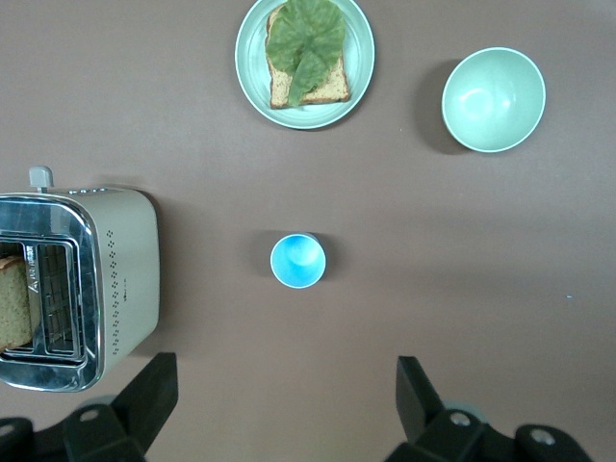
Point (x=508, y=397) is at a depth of 62.4 centimeters.
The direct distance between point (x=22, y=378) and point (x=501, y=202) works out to 70.4 centimeters.
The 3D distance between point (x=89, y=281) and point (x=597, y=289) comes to 72.9 centimeters.
